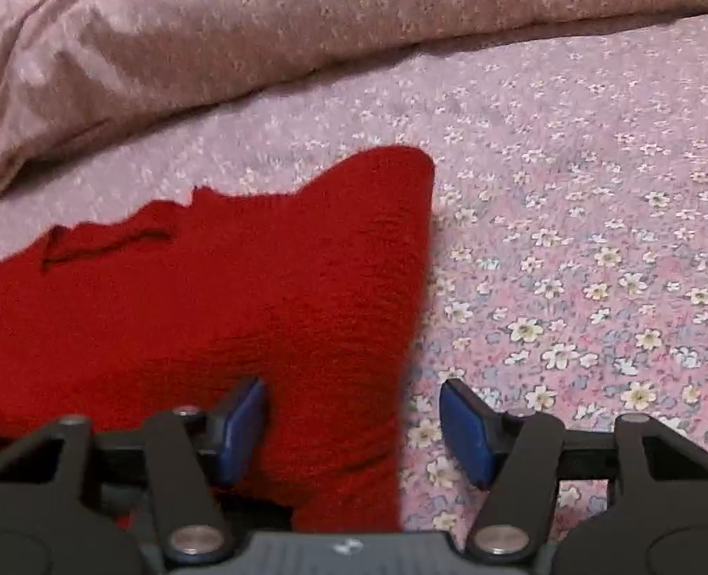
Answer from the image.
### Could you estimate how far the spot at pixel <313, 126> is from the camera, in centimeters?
37.5

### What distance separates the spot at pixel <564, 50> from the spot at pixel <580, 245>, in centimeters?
25.7

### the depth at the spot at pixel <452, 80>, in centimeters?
37.2

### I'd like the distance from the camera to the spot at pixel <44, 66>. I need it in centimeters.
42.5

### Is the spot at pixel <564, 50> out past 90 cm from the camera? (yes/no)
no

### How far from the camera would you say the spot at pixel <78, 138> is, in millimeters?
486

